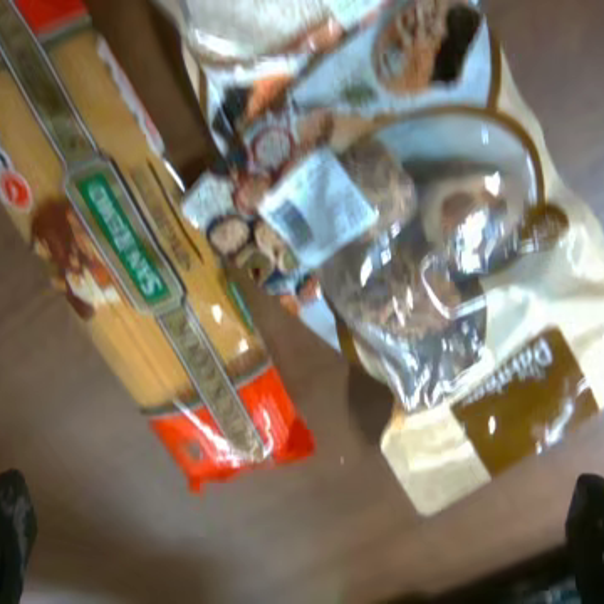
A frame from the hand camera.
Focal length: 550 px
(1) Is the white label at (316, 208) positioned less than 3 inches from the arm's fingertips?
Solution: No
